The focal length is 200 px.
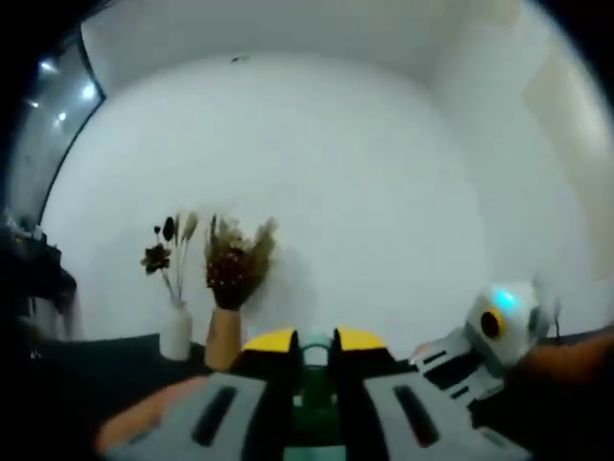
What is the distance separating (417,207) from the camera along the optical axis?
65.8cm

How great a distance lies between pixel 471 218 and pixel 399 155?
1.392 ft

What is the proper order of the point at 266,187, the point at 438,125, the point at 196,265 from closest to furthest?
the point at 196,265 < the point at 266,187 < the point at 438,125

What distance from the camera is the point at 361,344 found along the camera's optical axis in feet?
0.266

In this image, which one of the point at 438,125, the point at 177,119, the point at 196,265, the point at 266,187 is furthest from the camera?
the point at 438,125

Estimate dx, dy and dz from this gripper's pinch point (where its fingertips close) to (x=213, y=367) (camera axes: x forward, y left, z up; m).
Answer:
(0.180, 0.210, -0.226)

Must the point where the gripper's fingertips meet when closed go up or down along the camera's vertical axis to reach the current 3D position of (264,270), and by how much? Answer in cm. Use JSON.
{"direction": "down", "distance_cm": 3.8}

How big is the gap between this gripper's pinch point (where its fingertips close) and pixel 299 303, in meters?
0.423

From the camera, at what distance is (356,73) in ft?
3.038

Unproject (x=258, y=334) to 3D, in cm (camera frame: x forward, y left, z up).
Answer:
(48.1, 15.9, -27.7)

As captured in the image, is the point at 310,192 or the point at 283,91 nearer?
the point at 310,192

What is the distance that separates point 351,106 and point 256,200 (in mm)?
632

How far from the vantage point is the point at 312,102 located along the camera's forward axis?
30.55 inches

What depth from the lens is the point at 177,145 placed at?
2.092ft

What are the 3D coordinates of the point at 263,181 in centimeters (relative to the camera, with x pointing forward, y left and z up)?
(61.9, 17.3, 16.3)

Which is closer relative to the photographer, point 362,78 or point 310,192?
point 310,192

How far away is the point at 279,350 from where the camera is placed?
0.080 meters

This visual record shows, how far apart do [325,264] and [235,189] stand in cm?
36.9

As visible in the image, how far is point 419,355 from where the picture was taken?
14.6 cm

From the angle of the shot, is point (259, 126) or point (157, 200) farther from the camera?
point (259, 126)

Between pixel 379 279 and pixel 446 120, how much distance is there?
107.4 cm

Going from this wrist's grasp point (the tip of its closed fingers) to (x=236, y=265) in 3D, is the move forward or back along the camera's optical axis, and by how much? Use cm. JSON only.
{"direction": "forward", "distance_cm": 25.1}

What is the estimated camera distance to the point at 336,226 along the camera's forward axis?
60.0cm

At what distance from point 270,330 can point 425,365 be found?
0.445 metres

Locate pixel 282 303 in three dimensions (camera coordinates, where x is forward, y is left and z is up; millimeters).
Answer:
(515, 93, -189)

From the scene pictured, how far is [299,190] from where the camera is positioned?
623 millimetres

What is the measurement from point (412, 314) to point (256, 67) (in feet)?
4.740
